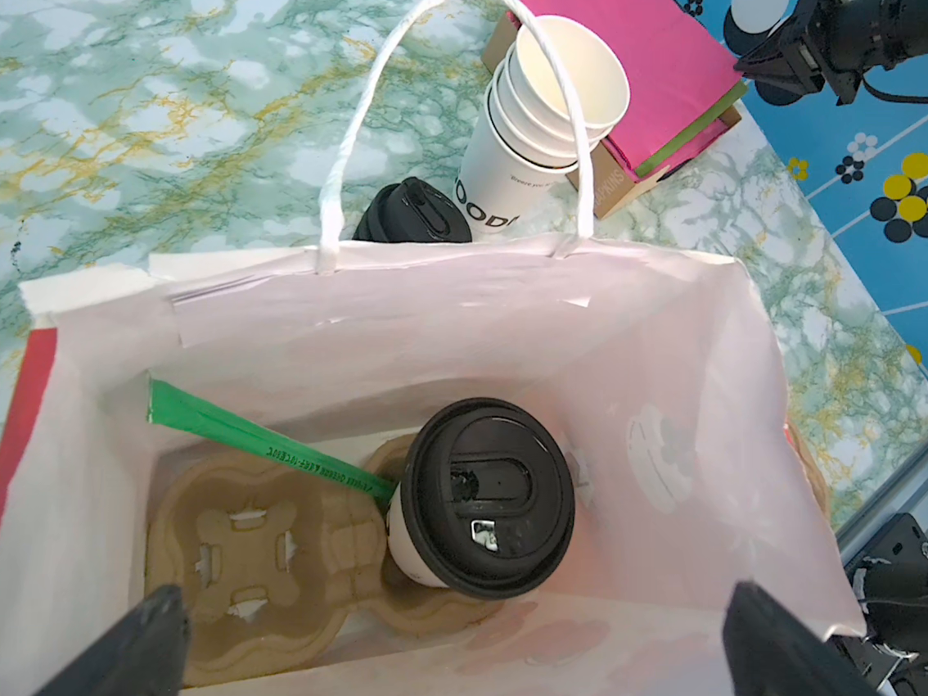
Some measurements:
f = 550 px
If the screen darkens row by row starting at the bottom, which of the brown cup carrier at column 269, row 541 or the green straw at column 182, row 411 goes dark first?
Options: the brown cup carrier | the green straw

the brown cup carrier

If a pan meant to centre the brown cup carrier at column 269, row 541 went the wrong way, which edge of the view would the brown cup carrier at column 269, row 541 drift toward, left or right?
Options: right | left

left

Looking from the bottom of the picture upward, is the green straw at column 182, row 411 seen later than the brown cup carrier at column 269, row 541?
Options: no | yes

yes

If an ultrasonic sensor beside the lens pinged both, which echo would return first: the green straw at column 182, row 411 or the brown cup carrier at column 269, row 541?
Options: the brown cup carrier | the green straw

the green straw

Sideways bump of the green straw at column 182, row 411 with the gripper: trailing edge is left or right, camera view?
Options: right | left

right

